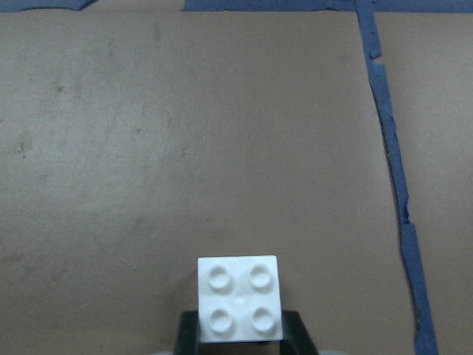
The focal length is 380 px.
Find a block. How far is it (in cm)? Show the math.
Position in the image: (239, 300)
Endpoints: (238, 257), (240, 341)
Apparent span = sqrt((240 - 238)**2 + (341 - 257)**2) = 84 px
Real span ~ 3.1 cm
Depth = focal length * real span / apparent span = 380 * 3.1 / 84 = 14.0 cm
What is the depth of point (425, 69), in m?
0.210
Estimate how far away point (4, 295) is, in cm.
16.8
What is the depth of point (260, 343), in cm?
16.2
